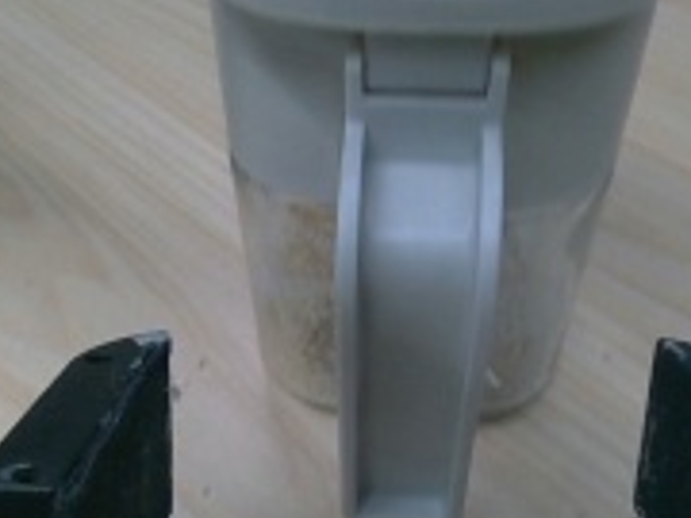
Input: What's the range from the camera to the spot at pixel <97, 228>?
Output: Roughly 24.2 cm from the viewpoint.
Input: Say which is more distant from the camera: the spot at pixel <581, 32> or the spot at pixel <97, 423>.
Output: The spot at pixel <581, 32> is more distant.
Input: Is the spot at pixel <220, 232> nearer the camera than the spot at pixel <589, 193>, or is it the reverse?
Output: The spot at pixel <589, 193> is closest.
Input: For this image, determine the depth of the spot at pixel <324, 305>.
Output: Close to 16.7 cm.
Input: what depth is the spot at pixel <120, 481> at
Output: It's roughly 8.0 cm from the lens.
